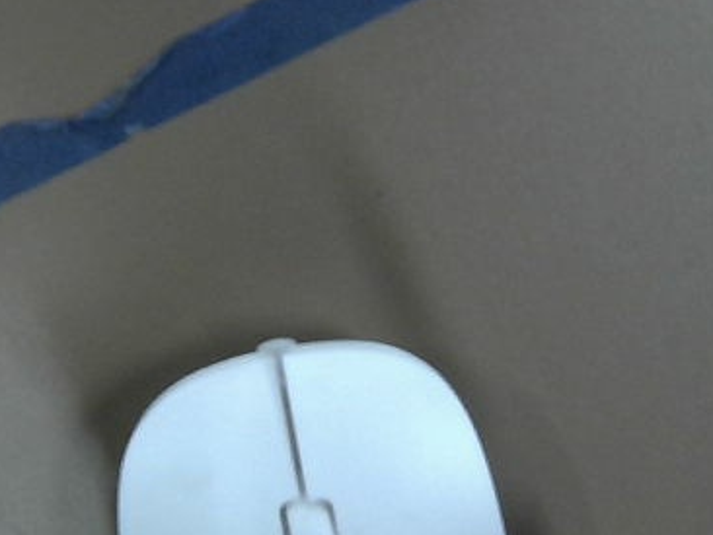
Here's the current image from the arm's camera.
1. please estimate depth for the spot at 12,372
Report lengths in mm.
about 139 mm
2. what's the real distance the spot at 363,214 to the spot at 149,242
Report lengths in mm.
about 33 mm
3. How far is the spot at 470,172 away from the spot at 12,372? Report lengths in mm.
about 78 mm
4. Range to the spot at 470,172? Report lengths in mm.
about 140 mm
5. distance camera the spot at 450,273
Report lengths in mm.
about 144 mm
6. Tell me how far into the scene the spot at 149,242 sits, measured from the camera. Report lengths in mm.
about 137 mm
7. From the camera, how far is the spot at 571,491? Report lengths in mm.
about 157 mm
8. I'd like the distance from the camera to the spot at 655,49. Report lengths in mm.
about 139 mm
